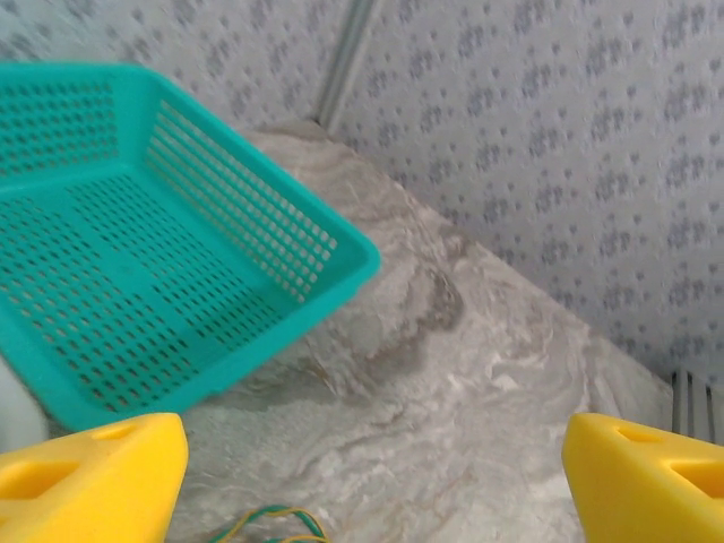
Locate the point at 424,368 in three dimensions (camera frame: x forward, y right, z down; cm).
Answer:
(45.8, 5.9, 9.9)

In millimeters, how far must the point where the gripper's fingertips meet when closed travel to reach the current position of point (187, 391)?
172

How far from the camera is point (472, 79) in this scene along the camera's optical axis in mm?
677

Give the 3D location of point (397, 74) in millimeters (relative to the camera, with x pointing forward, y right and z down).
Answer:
(737, 50, -330)

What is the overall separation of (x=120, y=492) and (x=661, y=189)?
699 millimetres

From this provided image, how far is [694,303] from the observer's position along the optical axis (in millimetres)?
624

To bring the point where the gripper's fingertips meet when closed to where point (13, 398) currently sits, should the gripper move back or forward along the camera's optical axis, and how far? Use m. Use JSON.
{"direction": "forward", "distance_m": 0.106}

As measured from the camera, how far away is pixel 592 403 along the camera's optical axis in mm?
522

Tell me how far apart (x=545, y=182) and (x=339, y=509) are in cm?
55.2

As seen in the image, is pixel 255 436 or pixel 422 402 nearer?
pixel 255 436

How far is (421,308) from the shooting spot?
0.525 m

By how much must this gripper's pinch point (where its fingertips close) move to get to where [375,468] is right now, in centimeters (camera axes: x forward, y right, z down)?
(26.4, 0.5, 12.4)

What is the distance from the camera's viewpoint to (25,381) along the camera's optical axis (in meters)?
0.207

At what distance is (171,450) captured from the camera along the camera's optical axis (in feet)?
0.291

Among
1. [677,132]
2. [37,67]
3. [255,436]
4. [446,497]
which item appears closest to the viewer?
[255,436]

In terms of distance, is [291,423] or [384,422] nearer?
[291,423]

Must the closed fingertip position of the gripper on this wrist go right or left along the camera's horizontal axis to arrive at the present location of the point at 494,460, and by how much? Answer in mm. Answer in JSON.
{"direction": "right", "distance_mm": 116}

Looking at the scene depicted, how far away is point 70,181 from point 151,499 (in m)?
0.466

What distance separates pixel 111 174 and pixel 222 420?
0.308 m

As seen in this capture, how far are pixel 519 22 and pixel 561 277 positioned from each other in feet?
1.264

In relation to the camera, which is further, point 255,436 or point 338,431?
point 338,431

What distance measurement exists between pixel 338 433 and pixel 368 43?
0.641 metres

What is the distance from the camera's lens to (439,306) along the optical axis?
54.2cm

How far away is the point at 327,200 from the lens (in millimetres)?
612

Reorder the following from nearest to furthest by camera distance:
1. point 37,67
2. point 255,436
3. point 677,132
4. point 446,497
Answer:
point 255,436 → point 446,497 → point 37,67 → point 677,132

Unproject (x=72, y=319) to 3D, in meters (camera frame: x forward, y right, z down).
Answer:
(0.342, -0.229, 0.037)

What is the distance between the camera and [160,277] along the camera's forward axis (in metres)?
0.403
